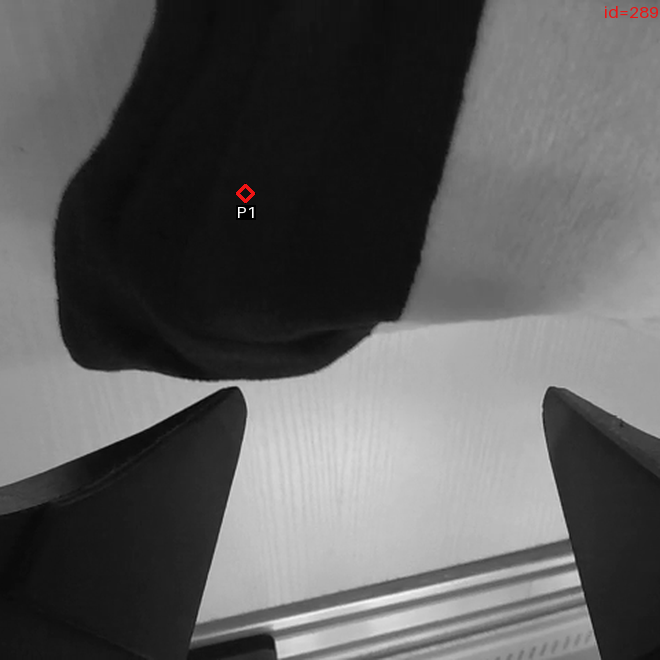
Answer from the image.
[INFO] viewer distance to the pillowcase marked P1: 88 millimeters
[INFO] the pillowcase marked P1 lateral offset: left 23 millimeters
